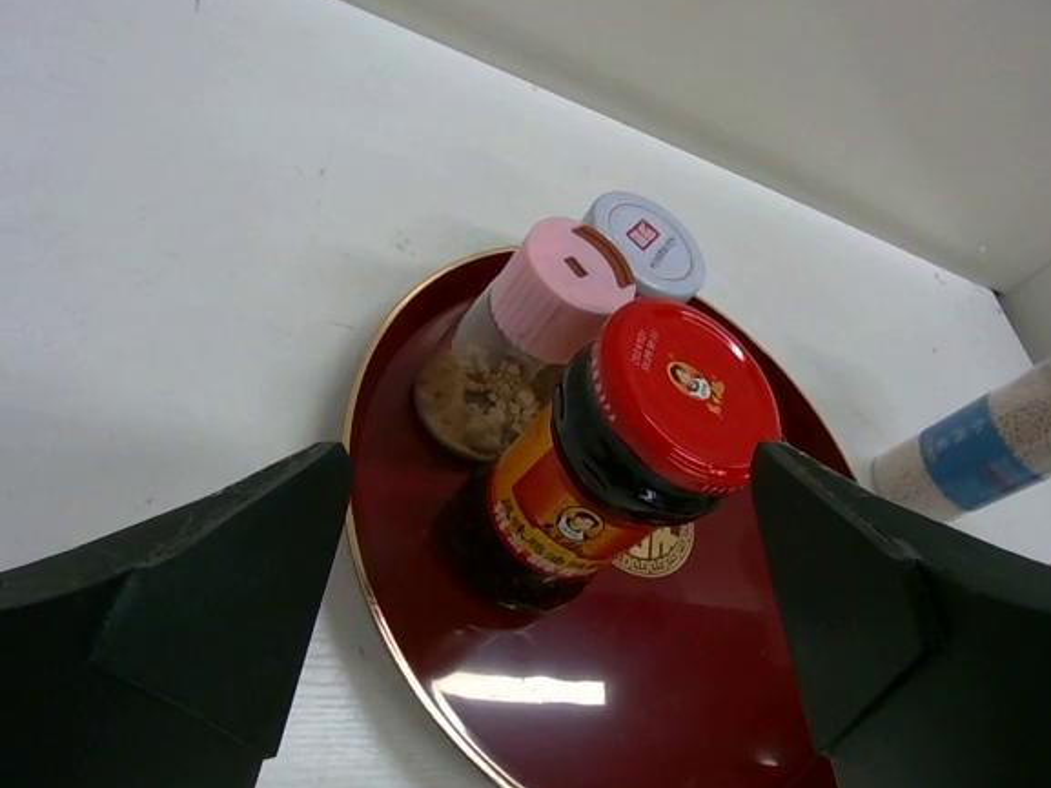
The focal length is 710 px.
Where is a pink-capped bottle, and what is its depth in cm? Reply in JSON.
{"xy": [496, 370], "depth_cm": 28.4}
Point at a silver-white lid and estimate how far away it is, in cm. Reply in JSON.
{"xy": [662, 252], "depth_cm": 31.6}
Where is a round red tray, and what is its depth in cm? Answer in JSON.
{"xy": [645, 696], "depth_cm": 30.2}
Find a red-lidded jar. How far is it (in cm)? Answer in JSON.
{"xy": [653, 424], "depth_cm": 19.4}
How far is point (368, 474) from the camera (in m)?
0.293
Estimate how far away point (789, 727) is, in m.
0.329
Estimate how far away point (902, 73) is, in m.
0.575
